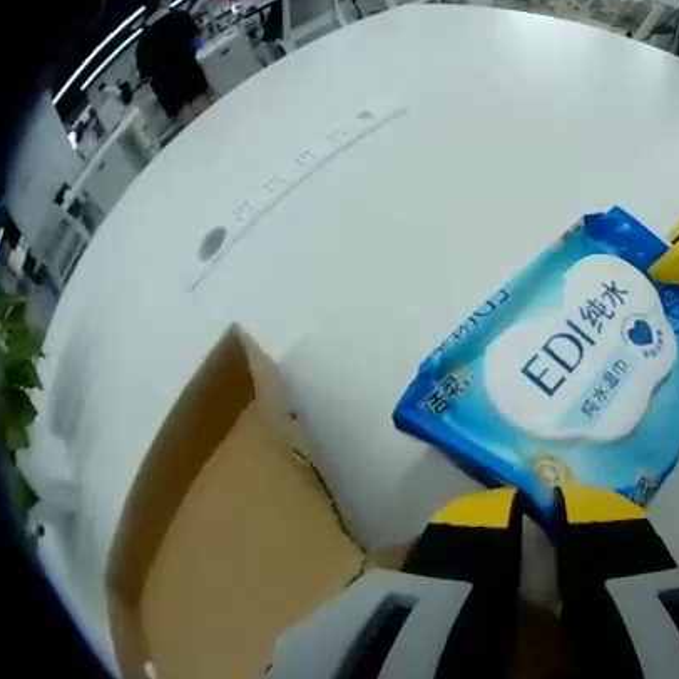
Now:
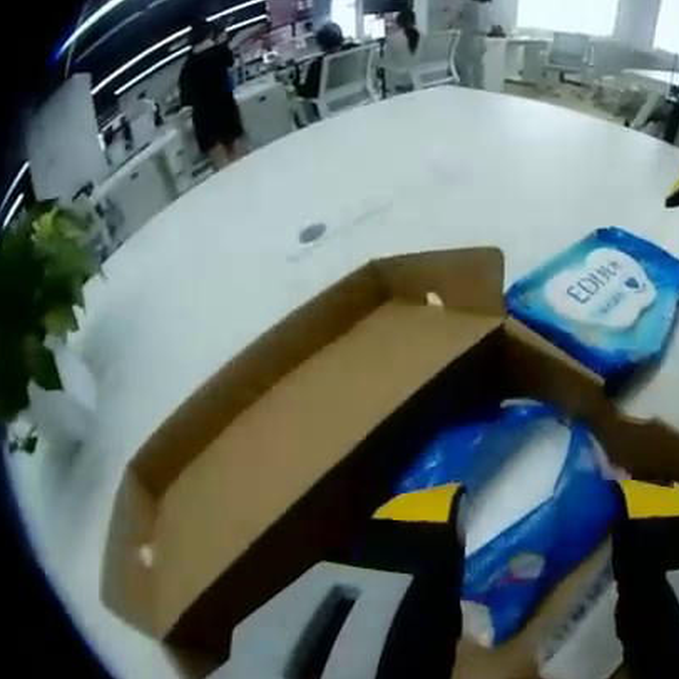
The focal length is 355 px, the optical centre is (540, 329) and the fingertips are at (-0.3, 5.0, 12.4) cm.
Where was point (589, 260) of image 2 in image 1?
[570, 285]
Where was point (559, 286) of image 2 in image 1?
[511, 358]
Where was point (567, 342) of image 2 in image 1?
[512, 485]
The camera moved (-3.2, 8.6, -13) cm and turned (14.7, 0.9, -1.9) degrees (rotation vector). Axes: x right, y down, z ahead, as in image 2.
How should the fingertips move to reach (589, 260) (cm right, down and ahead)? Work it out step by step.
Same point in image 1: (570, 285)
Lens distortion: small
With the camera's turn undone = (570, 285) rotated by (-14.7, -0.9, 1.9) degrees = (564, 378)
Disparity in y = 378 − 260 = 118 px
Pixels from centre = 378 − 329 = 49 px
Depth = (focal length × move down − pixels from centre × move ahead) / disparity = (355 × 8.6 − 49 × (-13)) / 118 = (3053 − (-637)) / 118 = 3690 / 118 = 31.3 cm
Right of the camera ≈ 4.5 cm
Down from the camera ≈ -6.3 cm
From the fingertips = (right, down, depth) − fingertips = (4.5, -6.3, 31.3) − (-0.3, 5.0, 12.4) = (4.8, -11.3, 18.9) cm
If I closed now, would that point be between the fingertips? no
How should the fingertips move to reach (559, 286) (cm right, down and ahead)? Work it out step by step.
Same point in image 1: (511, 358)
Lens distortion: small
With the camera's turn undone = (511, 358) rotated by (-14.7, -0.9, 1.9) degrees = (501, 453)
Disparity in y = 453 − 286 = 167 px
Pixels from centre = 453 − 329 = 124 px
Depth = (focal length × move down − pixels from centre × move ahead) / disparity = (355 × 8.6 − 124 × (-13)) / 167 = (3053 − (-1612)) / 167 = 4665 / 167 = 27.9 cm
Right of the camera = (x − centre x) × depth / focal length = (559 − 540) × 27.9 / 355 = 1.5 cm
Down from the camera = (y − centre y) × depth / focal length = (286 − 329) × 27.9 / 355 = -3.4 cm
From the fingertips = (right, down, depth) − fingertips = (1.5, -3.4, 27.9) − (-0.3, 5.0, 12.4) = (1.8, -8.4, 15.5) cm
If I closed now, would that point be between the fingertips? no
